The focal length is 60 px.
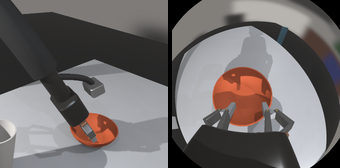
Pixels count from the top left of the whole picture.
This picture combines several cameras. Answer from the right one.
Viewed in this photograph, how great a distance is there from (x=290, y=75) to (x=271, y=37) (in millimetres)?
2317

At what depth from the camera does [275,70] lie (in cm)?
20.1

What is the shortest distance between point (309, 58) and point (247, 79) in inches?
105.35

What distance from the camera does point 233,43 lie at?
0.801 ft

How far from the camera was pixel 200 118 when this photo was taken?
115 millimetres

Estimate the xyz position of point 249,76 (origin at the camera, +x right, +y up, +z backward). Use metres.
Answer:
(-0.016, 0.019, -0.163)

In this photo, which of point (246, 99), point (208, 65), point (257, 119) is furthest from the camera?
point (208, 65)

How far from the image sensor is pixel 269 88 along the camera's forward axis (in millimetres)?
135

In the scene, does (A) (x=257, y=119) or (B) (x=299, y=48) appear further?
(B) (x=299, y=48)

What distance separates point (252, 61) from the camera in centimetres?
20.5

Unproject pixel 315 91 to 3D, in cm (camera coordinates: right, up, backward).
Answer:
(27.0, -3.5, -18.9)

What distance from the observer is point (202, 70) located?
176 mm

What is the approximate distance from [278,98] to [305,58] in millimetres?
2358

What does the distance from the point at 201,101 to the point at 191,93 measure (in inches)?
2.71

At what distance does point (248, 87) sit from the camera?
0.165 m

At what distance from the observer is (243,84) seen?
16.8 cm

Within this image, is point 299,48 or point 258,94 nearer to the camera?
point 258,94

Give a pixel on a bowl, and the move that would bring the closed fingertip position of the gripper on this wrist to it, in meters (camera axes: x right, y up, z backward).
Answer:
[243,93], offset (-0.016, 0.017, -0.037)
